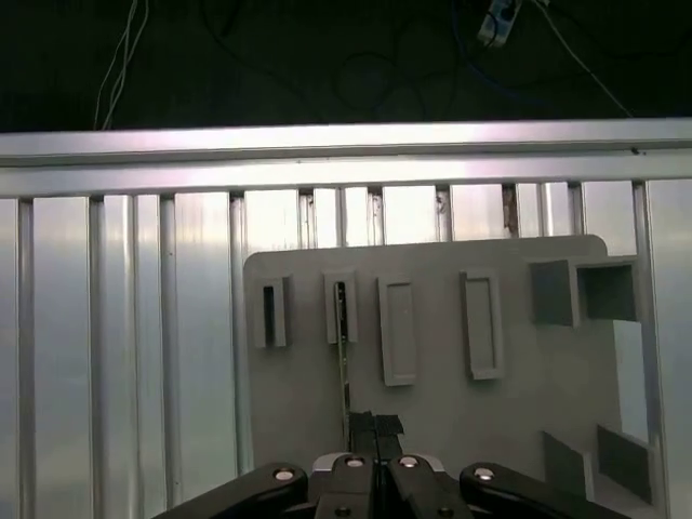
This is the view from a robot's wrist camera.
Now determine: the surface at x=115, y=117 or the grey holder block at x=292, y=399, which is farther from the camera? surface at x=115, y=117
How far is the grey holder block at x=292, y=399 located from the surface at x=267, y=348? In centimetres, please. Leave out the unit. 3.1
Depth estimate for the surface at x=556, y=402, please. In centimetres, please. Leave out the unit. 23.9
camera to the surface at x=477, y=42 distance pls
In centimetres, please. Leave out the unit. 111.2
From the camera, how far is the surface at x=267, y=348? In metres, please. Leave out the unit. 0.236
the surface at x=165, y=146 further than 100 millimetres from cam yes
